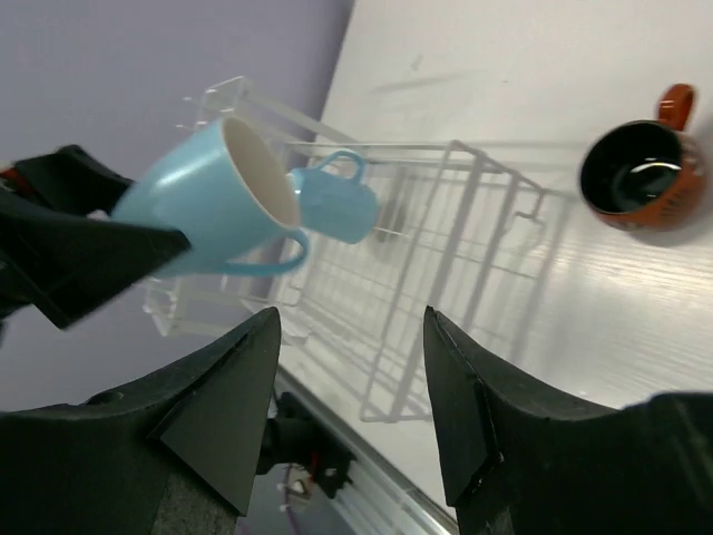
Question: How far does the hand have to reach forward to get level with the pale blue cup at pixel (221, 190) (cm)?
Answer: approx. 11.2 centimetres

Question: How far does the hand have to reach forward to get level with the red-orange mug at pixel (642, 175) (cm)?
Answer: approx. 20.3 centimetres

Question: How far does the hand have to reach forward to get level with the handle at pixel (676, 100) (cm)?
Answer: approx. 20.8 centimetres

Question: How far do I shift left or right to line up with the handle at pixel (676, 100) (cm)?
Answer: right by 22.6 centimetres

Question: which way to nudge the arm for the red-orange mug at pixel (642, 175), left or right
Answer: right

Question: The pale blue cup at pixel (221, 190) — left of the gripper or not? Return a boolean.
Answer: true

